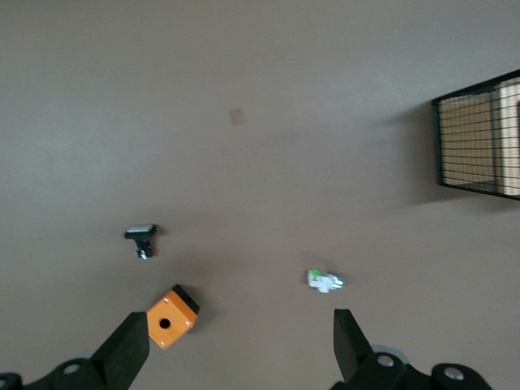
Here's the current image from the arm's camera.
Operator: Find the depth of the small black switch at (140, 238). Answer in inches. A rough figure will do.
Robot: 23 inches
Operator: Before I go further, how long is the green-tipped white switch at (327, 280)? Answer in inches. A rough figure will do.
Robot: 3 inches
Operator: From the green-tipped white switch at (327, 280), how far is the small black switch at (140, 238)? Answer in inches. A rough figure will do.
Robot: 14 inches
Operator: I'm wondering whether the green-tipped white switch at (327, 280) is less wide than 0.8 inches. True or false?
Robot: false
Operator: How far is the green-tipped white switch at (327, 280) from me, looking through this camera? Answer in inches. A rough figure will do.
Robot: 23 inches
